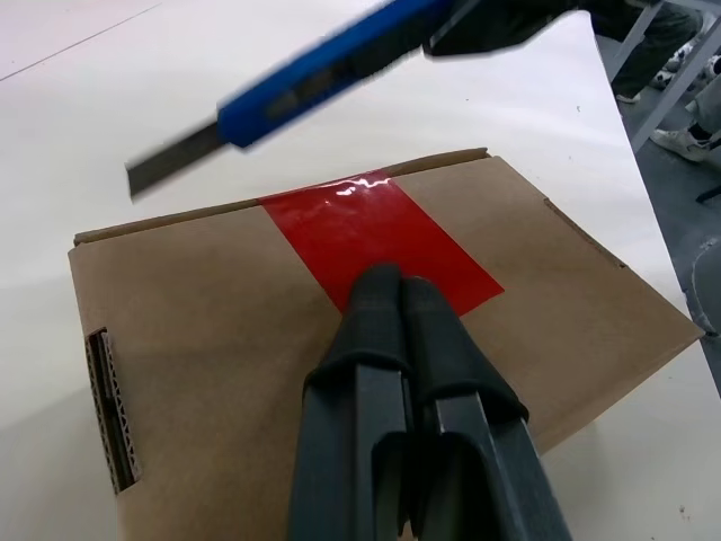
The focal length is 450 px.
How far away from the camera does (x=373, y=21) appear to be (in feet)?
0.359

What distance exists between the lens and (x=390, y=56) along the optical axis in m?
0.114

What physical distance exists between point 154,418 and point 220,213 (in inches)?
2.46

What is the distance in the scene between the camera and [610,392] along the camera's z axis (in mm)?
108

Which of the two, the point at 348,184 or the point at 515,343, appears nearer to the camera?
the point at 515,343

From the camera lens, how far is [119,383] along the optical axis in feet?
0.298

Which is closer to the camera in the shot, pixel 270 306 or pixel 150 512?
pixel 150 512

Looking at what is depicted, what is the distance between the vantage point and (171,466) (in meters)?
0.081

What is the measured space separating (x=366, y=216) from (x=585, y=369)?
74mm

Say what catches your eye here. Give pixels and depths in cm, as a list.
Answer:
- red tape (376, 238): 13.3 cm

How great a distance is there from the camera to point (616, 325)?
12.3 centimetres

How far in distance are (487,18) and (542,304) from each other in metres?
0.078

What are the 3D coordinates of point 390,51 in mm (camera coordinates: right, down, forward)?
(8, -57, 113)

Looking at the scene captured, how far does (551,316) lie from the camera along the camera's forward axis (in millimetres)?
122

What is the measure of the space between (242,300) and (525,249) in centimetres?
8.8

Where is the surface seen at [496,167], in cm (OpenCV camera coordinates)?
(5.3, -4.1, 17.2)

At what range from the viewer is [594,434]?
163mm
